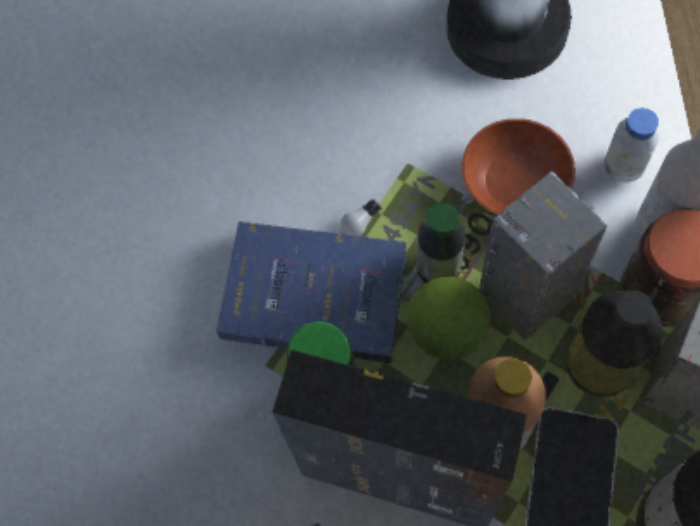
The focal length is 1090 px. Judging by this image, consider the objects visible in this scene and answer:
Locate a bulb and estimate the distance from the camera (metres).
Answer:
(360, 218), 1.165 metres

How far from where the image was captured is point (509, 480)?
813mm

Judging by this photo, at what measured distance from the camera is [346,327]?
112.1cm

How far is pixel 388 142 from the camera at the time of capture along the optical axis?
4.017ft

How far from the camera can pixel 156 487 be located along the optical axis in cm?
110.1

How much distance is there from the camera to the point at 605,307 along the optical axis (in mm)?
992

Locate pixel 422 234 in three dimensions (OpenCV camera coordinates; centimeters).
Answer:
(7.0, -2.8, 107.1)

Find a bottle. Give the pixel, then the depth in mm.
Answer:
(692, 170), 1015 mm

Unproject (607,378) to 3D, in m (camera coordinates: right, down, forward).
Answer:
(0.239, 0.106, 1.048)

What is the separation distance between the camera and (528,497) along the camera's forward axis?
3.549 ft

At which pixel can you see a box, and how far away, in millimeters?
[398,438], 826 millimeters

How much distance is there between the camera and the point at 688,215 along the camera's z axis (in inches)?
40.97

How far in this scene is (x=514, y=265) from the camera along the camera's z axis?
1008mm
